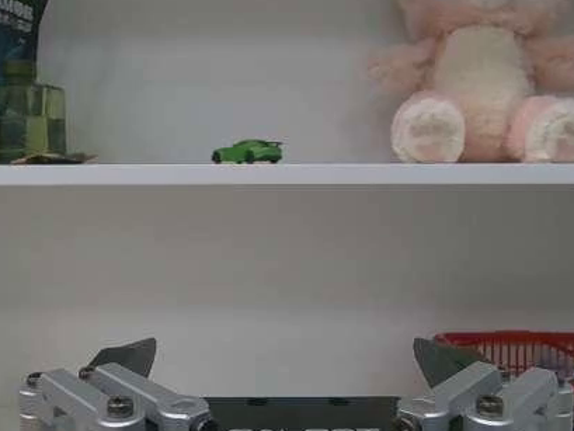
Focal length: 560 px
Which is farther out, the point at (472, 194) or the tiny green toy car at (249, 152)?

the point at (472, 194)

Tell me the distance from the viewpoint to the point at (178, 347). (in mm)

758 mm

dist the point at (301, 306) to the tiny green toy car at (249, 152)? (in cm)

28.5 cm

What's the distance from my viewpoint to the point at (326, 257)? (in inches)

29.6 in

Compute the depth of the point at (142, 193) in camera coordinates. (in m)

0.736 m

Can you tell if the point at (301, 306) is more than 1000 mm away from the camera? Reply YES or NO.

NO

